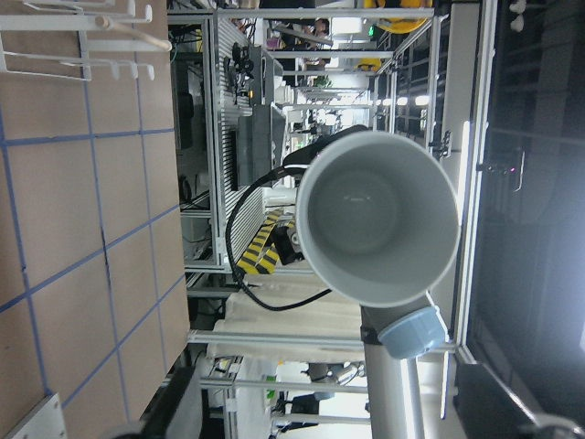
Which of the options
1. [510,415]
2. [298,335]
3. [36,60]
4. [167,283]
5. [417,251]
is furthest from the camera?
[298,335]

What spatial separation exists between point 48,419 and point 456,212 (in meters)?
0.776

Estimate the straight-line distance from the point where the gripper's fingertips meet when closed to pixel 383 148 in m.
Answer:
0.160

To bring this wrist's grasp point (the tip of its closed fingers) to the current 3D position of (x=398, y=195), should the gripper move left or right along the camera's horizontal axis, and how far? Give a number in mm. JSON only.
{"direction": "right", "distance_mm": 66}

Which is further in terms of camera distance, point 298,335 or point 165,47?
point 298,335

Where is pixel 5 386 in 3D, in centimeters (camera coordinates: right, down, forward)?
(-43.8, 25.1, 63.8)

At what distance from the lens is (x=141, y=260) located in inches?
43.35

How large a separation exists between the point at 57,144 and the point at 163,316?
0.657m

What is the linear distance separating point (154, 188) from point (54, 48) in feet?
1.602

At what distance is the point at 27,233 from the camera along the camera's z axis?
680mm

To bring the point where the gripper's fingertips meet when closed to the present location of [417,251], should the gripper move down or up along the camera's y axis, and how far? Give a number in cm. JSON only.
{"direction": "up", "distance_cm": 3.5}

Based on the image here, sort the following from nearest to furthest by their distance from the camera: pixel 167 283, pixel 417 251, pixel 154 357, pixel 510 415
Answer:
pixel 510 415 < pixel 417 251 < pixel 154 357 < pixel 167 283

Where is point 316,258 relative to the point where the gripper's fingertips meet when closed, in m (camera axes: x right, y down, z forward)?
(0.002, -0.033, 0.115)

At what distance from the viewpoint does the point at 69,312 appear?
794mm

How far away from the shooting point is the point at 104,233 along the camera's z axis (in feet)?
3.001

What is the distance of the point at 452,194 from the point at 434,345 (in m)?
0.258

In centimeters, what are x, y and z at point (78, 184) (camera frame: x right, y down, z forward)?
(-41.7, -7.1, 81.4)

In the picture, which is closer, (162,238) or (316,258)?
(316,258)

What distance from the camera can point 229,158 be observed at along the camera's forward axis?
2044 millimetres

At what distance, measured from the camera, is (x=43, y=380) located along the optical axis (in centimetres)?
72.4

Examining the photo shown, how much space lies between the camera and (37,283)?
70.3cm

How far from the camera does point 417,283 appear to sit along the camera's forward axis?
0.911 ft

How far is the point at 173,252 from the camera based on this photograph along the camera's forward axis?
132.5 cm

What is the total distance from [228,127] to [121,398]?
4.352 feet

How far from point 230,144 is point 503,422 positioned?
201.3 cm

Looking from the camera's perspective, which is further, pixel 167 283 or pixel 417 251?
pixel 167 283

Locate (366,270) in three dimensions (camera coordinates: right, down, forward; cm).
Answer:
(5.3, 3.6, 31.3)
